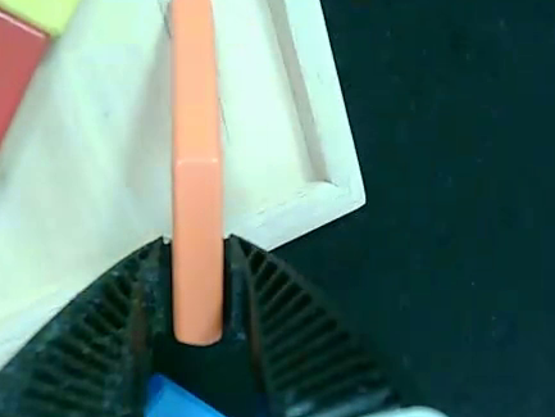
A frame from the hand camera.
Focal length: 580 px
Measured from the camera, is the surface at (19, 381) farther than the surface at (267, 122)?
nope

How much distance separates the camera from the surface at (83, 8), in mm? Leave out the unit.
122

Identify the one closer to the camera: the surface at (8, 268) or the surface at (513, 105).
surface at (8, 268)

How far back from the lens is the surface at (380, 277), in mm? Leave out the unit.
176

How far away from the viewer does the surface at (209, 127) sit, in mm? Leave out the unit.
119

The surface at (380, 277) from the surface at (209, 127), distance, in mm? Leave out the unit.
81

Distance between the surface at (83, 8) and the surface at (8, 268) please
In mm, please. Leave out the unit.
59

